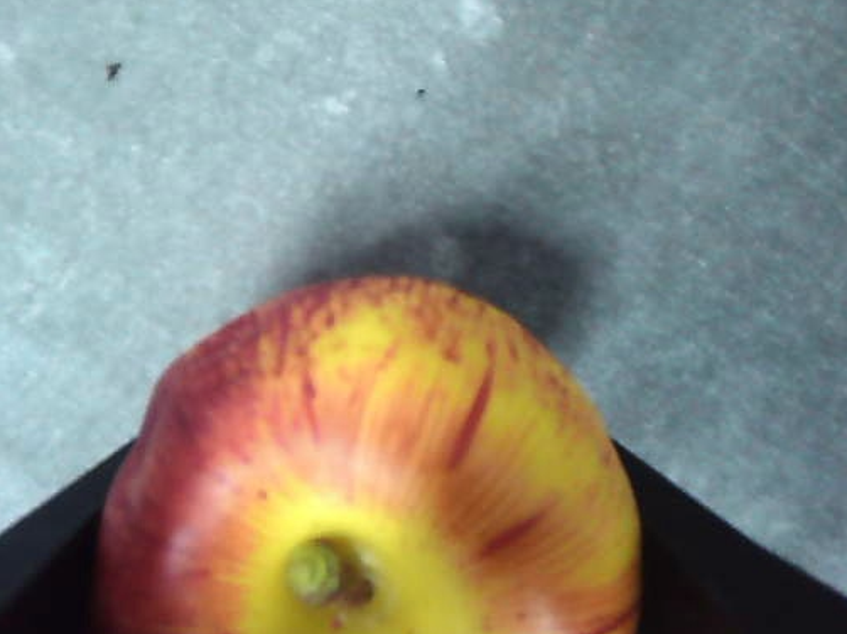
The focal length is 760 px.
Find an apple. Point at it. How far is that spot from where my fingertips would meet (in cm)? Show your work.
Where the fingertips would meet: at (367, 456), depth ~ 12.3 cm
Apple: at (365, 494), depth ~ 7.7 cm
Ahead = object depth - fingertip depth = 7.7 - 12.3 = -4.6 cm
Right of the fingertips ~ -0.1 cm
Down from the fingertips ~ -0.7 cm
Straight-line distance = sqrt(ahead**2 + right**2 + down**2) = sqrt((-4.6)**2 + (-0.1)**2 + (-0.7)**2) = 4.7 cm
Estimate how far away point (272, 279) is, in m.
0.143
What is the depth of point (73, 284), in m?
0.146
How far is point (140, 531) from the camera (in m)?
0.079
